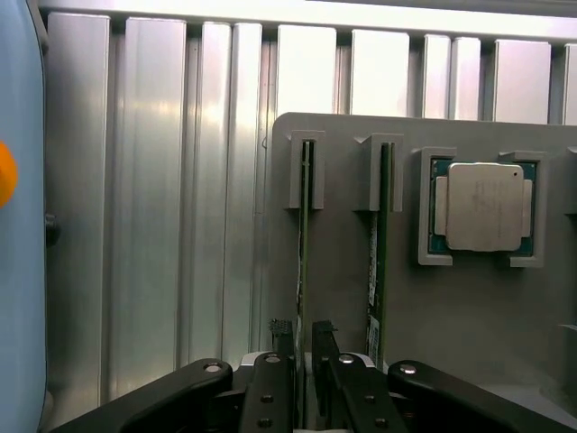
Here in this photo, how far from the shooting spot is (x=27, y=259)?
15.1 cm

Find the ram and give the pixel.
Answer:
[305, 234]

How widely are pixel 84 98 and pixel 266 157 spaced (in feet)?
0.33

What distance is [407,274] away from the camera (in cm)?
18.5

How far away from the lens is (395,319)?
185 millimetres

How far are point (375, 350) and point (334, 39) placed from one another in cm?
16.1

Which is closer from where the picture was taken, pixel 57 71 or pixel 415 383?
pixel 415 383

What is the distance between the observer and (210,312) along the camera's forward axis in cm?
19.1

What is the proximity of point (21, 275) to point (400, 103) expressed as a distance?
0.655 ft

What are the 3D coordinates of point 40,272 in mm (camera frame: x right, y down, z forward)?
(-109, 23, 155)

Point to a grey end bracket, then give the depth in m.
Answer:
(295,173), 0.162 m

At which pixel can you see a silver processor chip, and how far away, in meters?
[483,206], 0.172 meters

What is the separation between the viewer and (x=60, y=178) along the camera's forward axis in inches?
7.24

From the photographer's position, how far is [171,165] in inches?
7.40

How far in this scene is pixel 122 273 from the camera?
0.617 ft

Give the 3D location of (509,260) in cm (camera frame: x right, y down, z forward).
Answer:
(11.2, 2.0, 17.7)

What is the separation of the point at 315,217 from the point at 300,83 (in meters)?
0.07

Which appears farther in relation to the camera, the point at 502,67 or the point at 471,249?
the point at 502,67

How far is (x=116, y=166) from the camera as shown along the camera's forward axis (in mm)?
187

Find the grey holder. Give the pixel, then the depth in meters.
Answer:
(343, 270), 0.183 meters

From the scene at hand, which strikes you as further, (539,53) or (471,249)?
(539,53)
